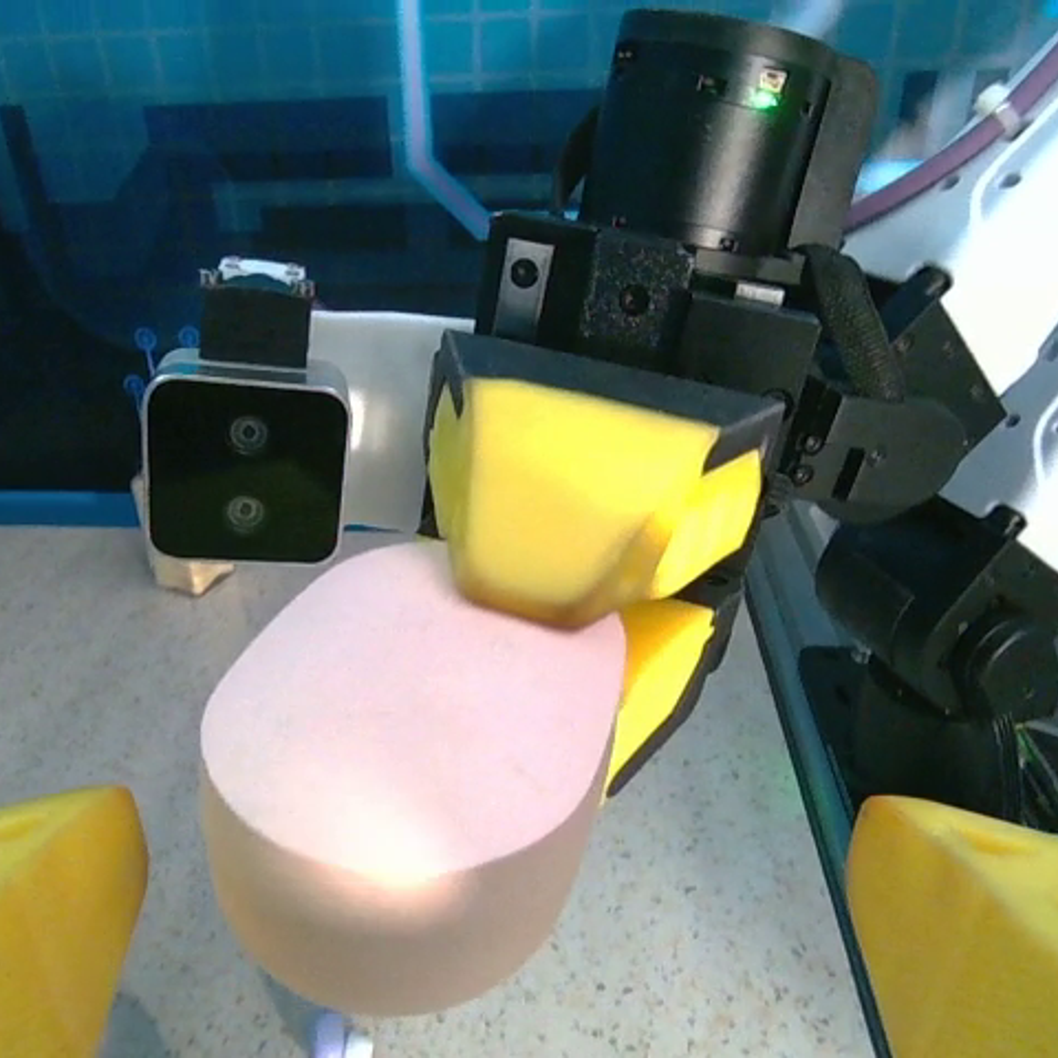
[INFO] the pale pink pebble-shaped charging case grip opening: 38 mm
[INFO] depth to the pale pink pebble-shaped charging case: 80 mm
